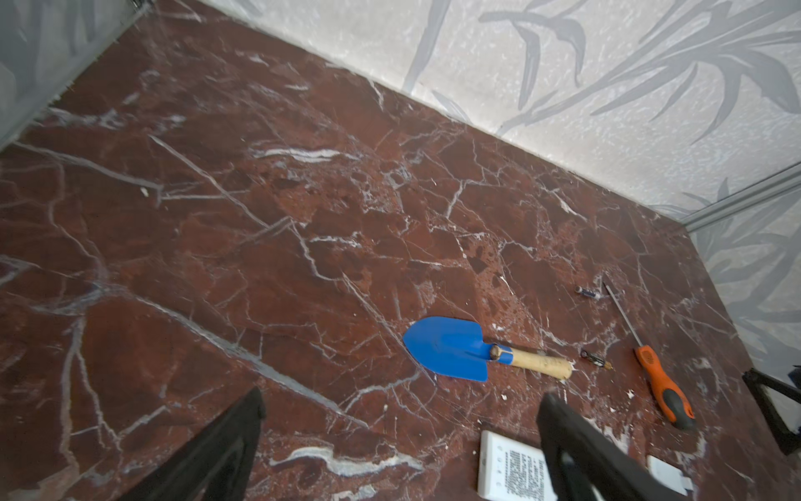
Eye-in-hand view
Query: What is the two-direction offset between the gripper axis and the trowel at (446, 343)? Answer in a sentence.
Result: Aligning the claw with the trowel at (446, 343) in gripper coordinates takes 5 centimetres to the right and 13 centimetres down.
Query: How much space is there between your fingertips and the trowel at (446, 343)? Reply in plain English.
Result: Straight-line range from the fingertips to the trowel at (446, 343): 22 centimetres.
